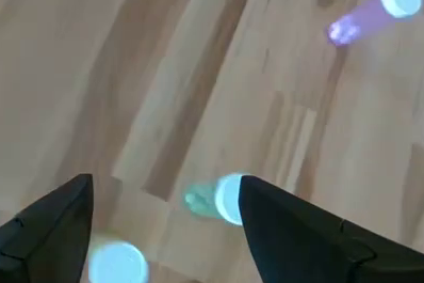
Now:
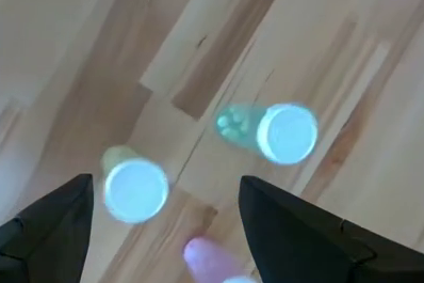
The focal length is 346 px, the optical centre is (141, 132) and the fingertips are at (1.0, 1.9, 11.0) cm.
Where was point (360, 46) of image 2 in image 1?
[291, 118]
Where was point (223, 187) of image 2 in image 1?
[202, 259]
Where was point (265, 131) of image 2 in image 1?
[221, 199]
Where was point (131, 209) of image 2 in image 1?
out of view
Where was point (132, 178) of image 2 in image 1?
[113, 258]
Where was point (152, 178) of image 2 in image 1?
[130, 257]
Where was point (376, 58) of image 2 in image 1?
[307, 125]
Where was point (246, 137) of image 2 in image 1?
[211, 208]
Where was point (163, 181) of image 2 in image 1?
[141, 258]
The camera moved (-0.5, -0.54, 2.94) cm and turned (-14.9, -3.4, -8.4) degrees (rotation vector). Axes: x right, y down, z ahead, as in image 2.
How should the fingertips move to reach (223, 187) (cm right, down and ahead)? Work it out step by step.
Same point in image 1: (202, 259)
Lens distortion: small
Corrected for the turn = (202, 259) rotated by (14.9, 3.4, 8.4) degrees = (207, 173)
Disparity in x = 207 − 223 = -16 px
Pixels from centre = 207 − 141 = 66 px
Depth = (focal length × move right − pixels from centre × move ahead) / disparity = (346 × (-0.5) − 66 × 2.94) / (-16) = (-173 − 194.04) / (-16) = -367.04 / (-16) = 22.9 cm
Right of the camera = (x − centre x) × depth / focal length = (223 − 141) × 22.9 / 346 = 5.4 cm
Down from the camera = (y − centre y) × depth / focal length = (187 − 132) × 22.9 / 346 = 3.6 cm
From the fingertips = (right, down, depth) − fingertips = (5.4, 3.6, 22.9) − (1.0, 1.9, 11.0) = (4.4, 1.7, 11.9) cm
If I closed now, would that point be between the fingertips? no
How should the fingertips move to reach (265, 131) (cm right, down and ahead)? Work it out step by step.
Same point in image 1: (221, 199)
Lens distortion: small
Corrected for the turn = (221, 199) rotated by (14.9, 3.4, 8.4) degrees = (237, 121)
Disparity in x = 237 − 265 = -28 px
Pixels from centre = 237 − 141 = 96 px
Depth = (focal length × move right − pixels from centre × move ahead) / disparity = (346 × (-0.5) − 96 × 2.94) / (-28) = (-173 − 282.24) / (-28) = -455.24 / (-28) = 16.3 cm
Right of the camera = (x − centre x) × depth / focal length = (265 − 141) × 16.3 / 346 = 5.8 cm
Down from the camera = (y − centre y) × depth / focal length = (131 − 132) × 16.3 / 346 = 0.0 cm
From the fingertips = (right, down, depth) − fingertips = (5.8, 0.0, 16.3) − (1.0, 1.9, 11.0) = (4.8, -1.9, 5.3) cm
If I closed now, would that point be between the fingertips? no
